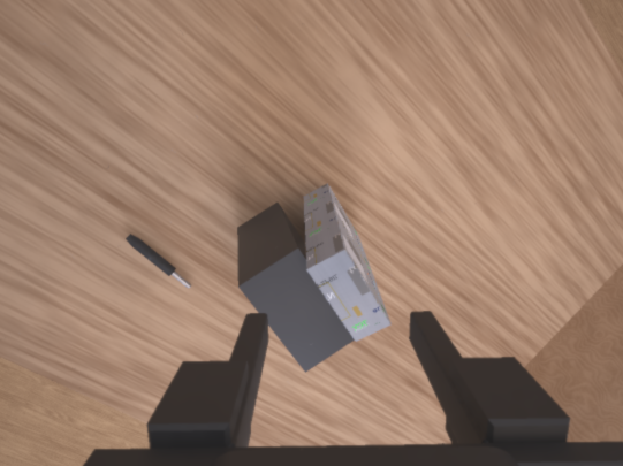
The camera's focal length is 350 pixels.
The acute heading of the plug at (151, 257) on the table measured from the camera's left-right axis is 49°.
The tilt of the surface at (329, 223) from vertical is 0°.
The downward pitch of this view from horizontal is 67°.
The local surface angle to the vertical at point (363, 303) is 79°.
